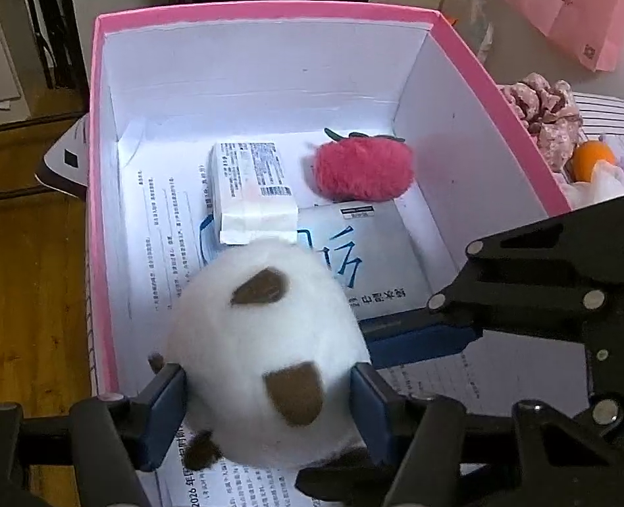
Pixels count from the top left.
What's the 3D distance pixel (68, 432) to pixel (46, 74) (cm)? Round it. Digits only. 131
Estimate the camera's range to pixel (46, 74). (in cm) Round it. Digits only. 111
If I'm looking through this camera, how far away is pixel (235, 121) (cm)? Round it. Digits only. 31
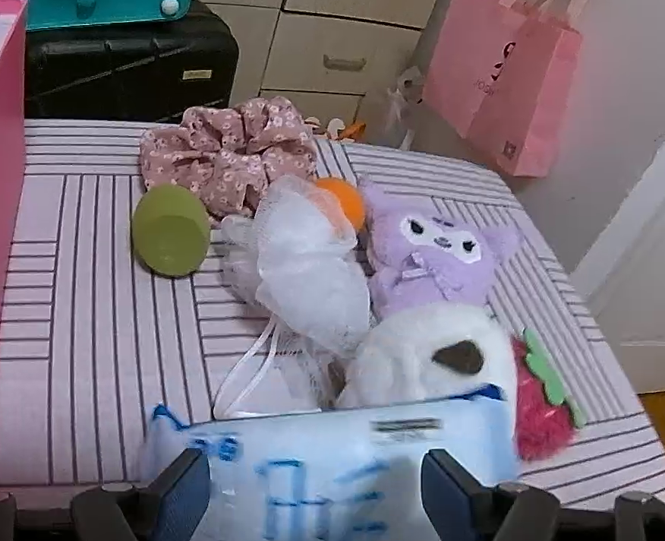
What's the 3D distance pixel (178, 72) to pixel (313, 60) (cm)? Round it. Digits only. 42
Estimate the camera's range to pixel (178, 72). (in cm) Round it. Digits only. 81
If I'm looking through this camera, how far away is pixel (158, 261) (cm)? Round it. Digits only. 27
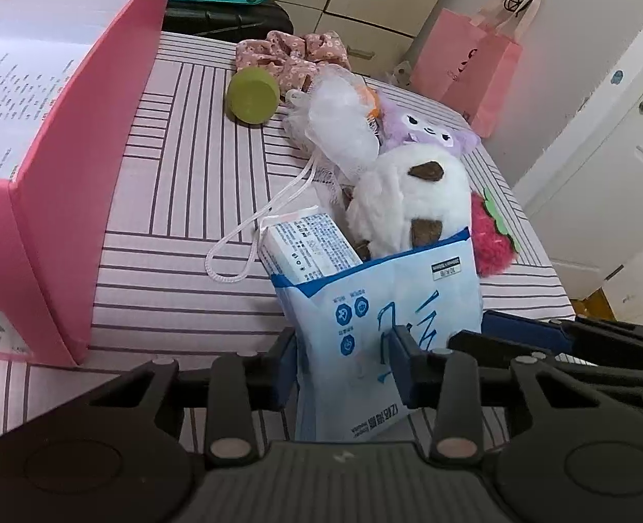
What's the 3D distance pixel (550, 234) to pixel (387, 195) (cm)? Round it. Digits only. 101
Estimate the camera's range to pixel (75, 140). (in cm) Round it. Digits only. 10
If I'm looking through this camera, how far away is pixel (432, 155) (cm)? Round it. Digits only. 21
